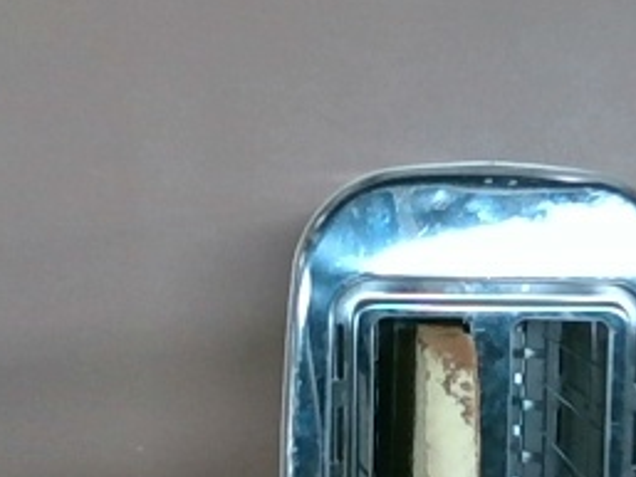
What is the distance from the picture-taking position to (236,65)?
0.544 metres

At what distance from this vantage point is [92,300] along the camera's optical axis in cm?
54.9

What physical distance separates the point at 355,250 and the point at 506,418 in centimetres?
8.6

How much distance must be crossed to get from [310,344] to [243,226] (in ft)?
0.629

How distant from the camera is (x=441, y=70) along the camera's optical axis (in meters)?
0.535

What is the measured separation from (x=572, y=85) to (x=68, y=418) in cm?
34.1

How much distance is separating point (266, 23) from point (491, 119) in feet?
0.445

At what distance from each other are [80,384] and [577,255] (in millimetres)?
314

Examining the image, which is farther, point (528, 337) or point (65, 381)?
point (65, 381)

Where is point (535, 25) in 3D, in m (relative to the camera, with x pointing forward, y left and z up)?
(0.531, -0.121, 0.117)

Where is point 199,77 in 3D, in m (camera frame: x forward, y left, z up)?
(0.545, 0.065, 0.089)

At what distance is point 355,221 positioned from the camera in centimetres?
35.9

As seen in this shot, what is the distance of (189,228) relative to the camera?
545mm

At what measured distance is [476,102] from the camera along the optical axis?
0.533 metres

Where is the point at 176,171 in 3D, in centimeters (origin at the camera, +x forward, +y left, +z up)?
(54.6, 7.8, 3.7)

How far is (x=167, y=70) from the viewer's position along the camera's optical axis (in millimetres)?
546

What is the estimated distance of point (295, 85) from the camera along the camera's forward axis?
541 millimetres

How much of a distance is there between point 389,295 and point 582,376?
102mm

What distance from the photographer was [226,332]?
0.543m
